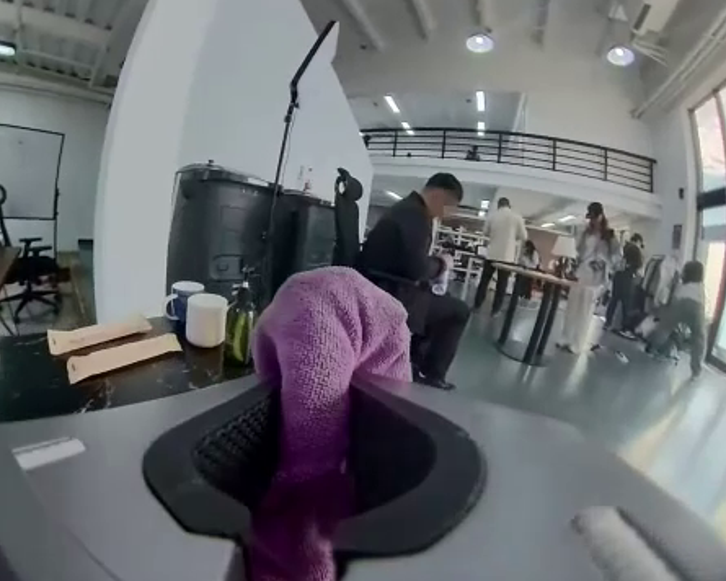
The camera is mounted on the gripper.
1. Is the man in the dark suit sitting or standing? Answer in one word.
Sitting
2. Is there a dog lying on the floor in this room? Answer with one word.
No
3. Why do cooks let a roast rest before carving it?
Resting helps the meat hold on to its juices when it is cut.
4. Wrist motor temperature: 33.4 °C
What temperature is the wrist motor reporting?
The wrist motor is reporting 33.4 °C.
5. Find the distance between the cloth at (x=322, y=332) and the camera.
The depth of the cloth at (x=322, y=332) is 9.7 cm.
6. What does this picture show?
A fuzzy cloth is at the gripper in a bright, high-ceilinged room, with mugs and a pump bottle on a dark table nearby and several people in the background.
